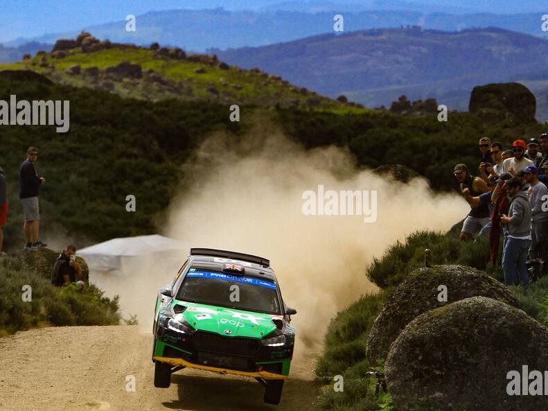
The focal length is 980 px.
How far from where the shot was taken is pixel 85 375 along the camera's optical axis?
15718 mm

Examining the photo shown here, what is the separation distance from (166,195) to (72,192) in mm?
4029

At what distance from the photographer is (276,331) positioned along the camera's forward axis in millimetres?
14337

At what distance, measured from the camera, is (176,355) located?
46.2 ft

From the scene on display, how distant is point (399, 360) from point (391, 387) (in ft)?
1.17

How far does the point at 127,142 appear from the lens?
169ft

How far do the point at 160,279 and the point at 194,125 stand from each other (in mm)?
25494

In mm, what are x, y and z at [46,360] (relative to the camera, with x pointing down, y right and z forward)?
(2616, -3835, 16828)

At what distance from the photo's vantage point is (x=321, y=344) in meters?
19.8

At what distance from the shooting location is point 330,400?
14.1m

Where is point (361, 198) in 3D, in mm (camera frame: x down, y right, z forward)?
(-220, 2774, 30906)

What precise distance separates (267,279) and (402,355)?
470cm

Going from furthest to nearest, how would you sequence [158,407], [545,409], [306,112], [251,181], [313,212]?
[306,112]
[251,181]
[313,212]
[158,407]
[545,409]

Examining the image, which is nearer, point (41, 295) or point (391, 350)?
point (391, 350)

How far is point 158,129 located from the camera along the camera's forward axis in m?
53.3

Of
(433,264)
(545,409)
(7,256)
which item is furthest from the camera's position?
(7,256)

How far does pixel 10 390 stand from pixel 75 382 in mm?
977

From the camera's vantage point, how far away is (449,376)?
1125cm

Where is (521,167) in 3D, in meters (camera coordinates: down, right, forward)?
(-0.70, 4.50, 17.69)

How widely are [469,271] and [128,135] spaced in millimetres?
39908

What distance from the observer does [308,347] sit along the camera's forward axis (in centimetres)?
1954

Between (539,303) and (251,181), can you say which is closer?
(539,303)

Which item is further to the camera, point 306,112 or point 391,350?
point 306,112
